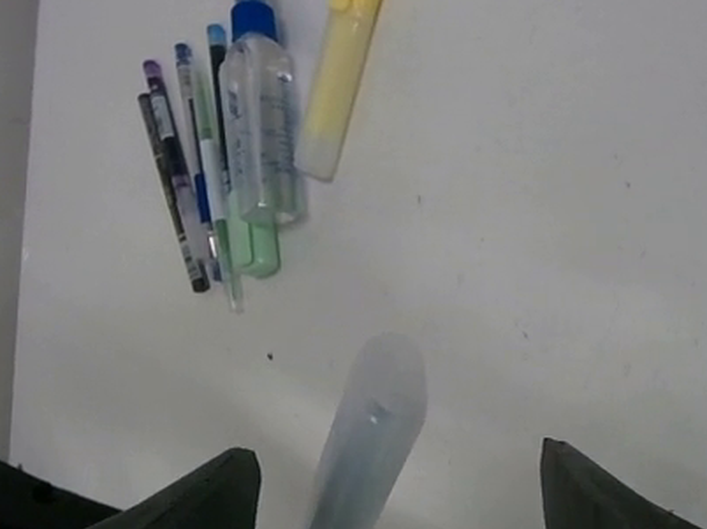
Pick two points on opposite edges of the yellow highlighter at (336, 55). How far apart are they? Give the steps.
Actual span ~ 2.0 cm
Edges: (321, 51), (362, 62)
Span in pixels = sqrt((362 - 321)**2 + (62 - 51)**2) = 42 px
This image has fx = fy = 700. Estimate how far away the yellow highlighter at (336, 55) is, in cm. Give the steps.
Depth = focal length * actual span / span in pixels = 700 * 2.0 / 42 = 33.3 cm
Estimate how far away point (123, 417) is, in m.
0.498
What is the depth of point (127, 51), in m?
0.465
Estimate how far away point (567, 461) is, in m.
0.129
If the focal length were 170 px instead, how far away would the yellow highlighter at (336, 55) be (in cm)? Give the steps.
Depth = focal length * actual span / span in pixels = 170 * 2.0 / 42 = 8.1 cm
